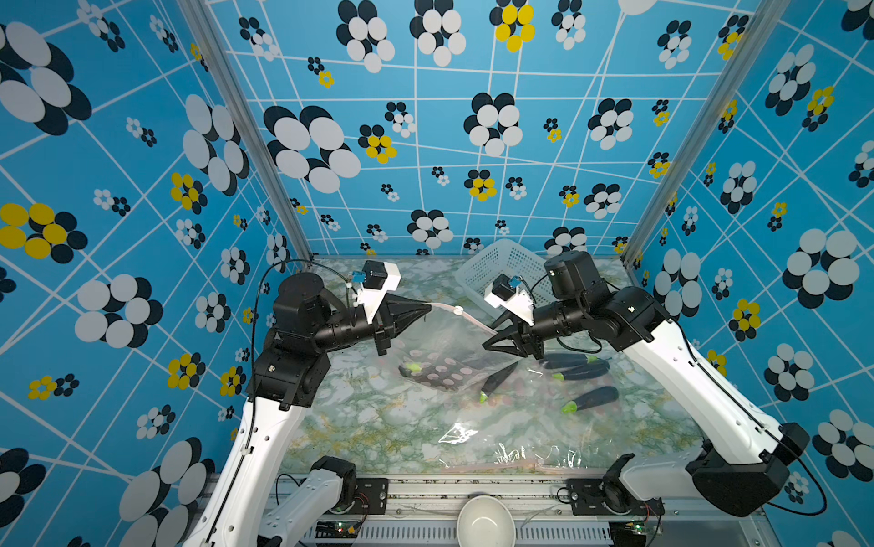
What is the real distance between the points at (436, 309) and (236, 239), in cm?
63.2
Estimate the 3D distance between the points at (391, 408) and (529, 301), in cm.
53.0
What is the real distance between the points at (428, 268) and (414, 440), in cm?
57.9
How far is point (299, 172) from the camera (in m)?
1.002
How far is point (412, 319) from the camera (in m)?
0.551
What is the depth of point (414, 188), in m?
1.060
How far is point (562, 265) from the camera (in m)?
0.506
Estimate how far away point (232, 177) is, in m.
0.853
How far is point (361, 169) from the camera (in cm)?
100.7
